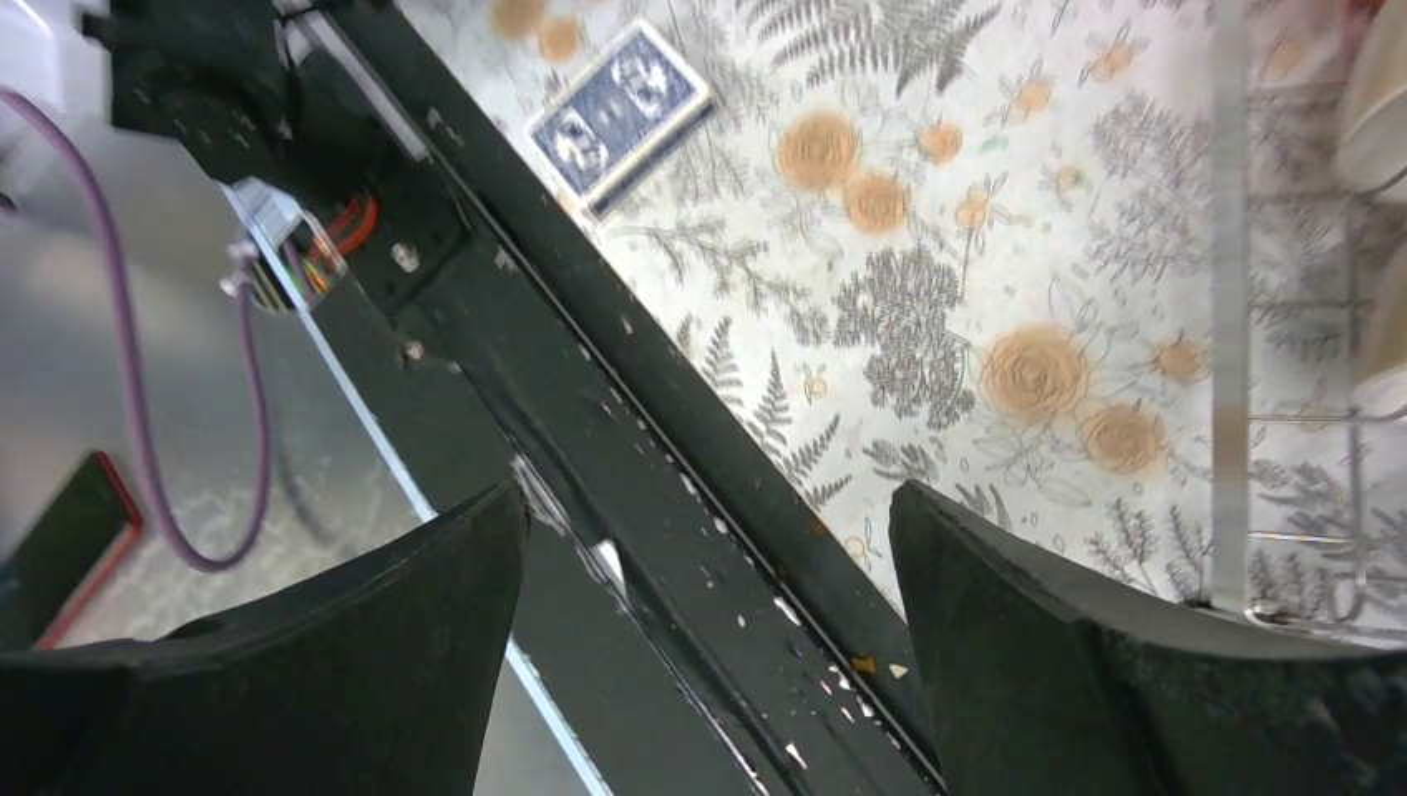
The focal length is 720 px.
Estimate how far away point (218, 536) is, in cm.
42.9
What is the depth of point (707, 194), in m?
0.36
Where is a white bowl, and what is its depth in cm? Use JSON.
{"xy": [1369, 158], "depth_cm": 21.3}
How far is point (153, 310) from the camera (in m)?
0.49
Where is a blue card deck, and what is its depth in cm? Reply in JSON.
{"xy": [628, 111], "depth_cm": 36.4}
